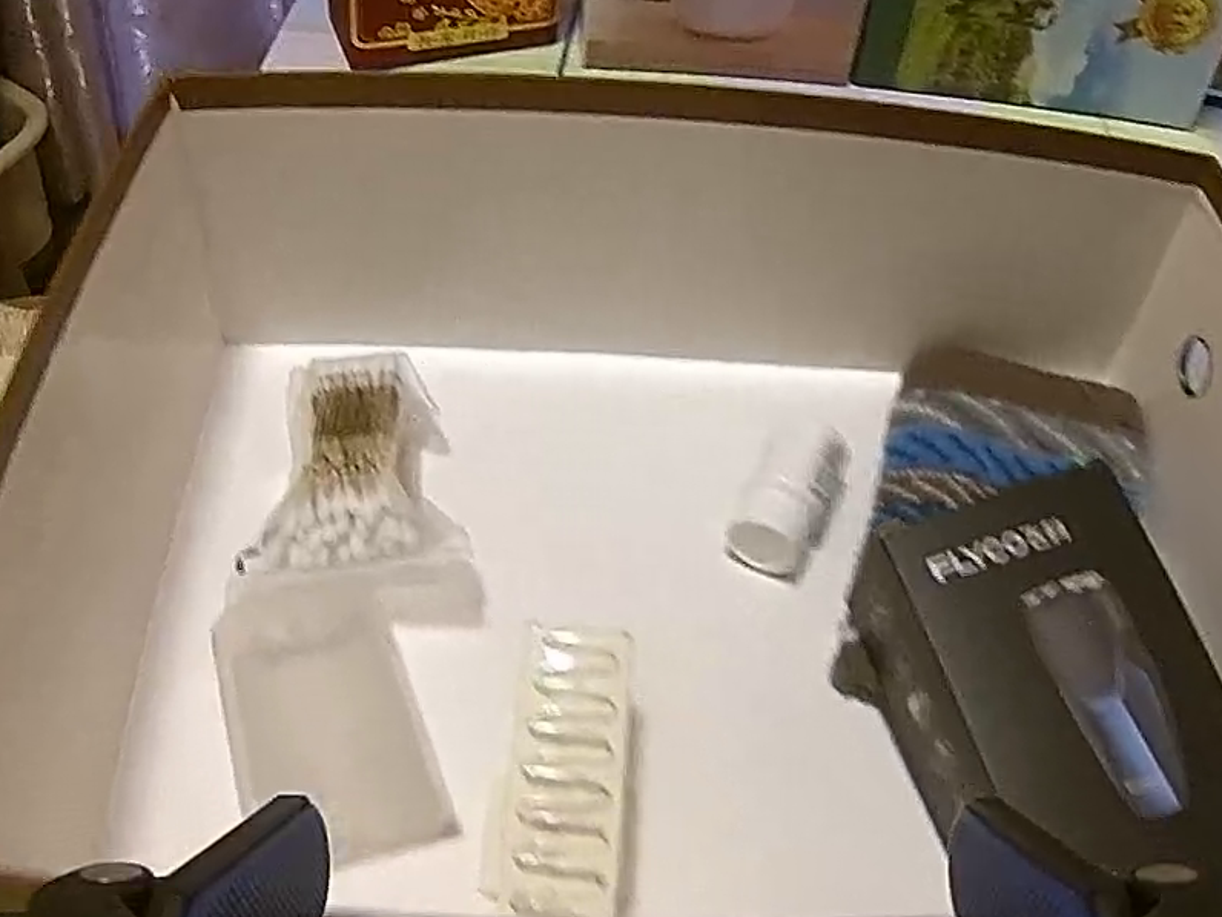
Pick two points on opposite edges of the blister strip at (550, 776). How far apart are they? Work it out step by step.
Actual size ≈ 3.0 cm
Endpoints: (504, 774), (629, 782)
Size in pixels = √((629 − 504)² + (782 − 774)²) = 125 px
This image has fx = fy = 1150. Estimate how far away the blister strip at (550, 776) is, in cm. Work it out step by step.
Depth = focal length × actual size / size in pixels = 1150 × 3.0 / 125 = 27.6 cm
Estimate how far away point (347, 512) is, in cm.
33.4
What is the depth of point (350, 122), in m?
0.321
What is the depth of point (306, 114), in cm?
31.7
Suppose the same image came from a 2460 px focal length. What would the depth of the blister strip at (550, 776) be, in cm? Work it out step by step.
Depth = focal length × actual size / size in pixels = 2460 × 3.0 / 125 = 59.0 cm
